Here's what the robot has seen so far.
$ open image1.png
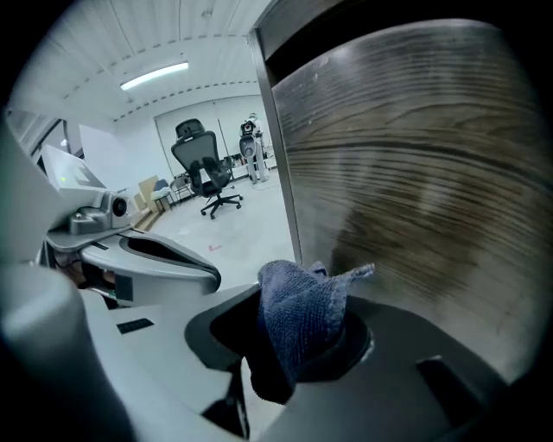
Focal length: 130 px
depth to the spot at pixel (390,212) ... 2.5 inches
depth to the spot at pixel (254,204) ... 68.1 inches
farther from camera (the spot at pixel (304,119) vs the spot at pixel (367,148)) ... the spot at pixel (304,119)
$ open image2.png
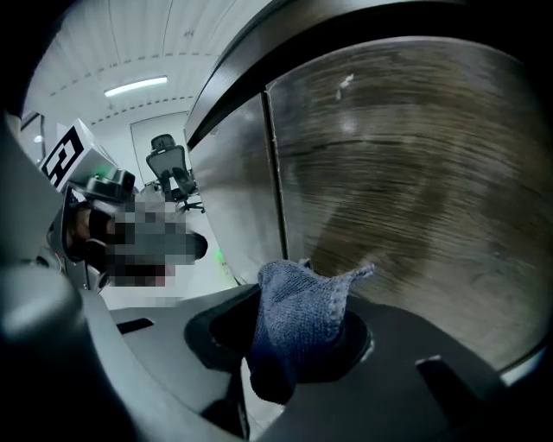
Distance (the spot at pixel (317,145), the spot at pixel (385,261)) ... 4.1 inches
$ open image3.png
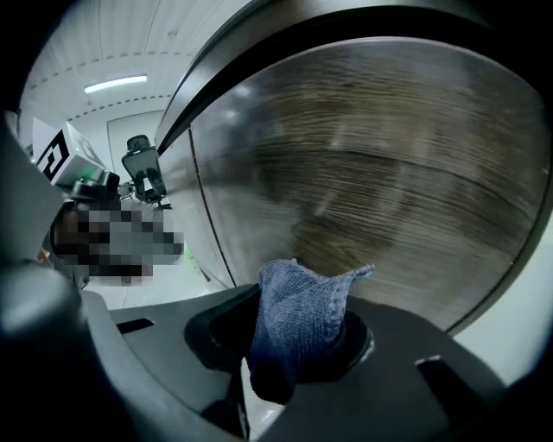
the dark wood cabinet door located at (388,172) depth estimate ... 2.2 inches
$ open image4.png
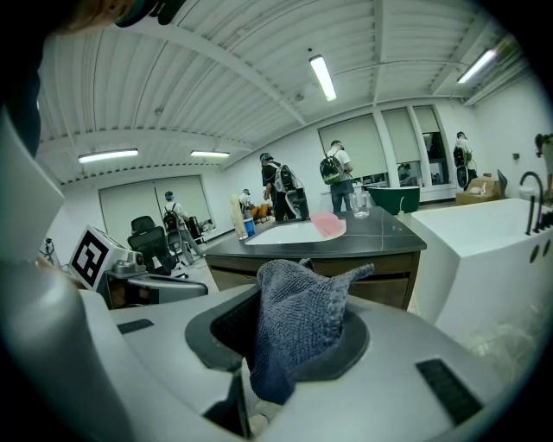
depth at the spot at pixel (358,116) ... 103.3 inches
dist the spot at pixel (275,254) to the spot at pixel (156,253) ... 72.3 inches
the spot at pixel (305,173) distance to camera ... 146.8 inches
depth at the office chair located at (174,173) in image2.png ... 52.5 inches
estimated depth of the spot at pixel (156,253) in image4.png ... 51.6 inches
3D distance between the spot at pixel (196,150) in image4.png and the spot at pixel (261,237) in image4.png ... 131.0 inches
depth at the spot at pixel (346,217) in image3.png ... 3.3 inches
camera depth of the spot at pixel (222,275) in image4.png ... 21.6 inches
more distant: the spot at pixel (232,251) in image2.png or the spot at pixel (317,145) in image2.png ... the spot at pixel (232,251) in image2.png
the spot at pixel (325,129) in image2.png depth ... 3.1 inches
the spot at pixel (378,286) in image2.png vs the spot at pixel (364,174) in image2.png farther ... the spot at pixel (378,286) in image2.png
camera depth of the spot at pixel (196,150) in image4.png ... 105.4 inches
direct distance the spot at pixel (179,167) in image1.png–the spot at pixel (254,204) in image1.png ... 125.4 inches
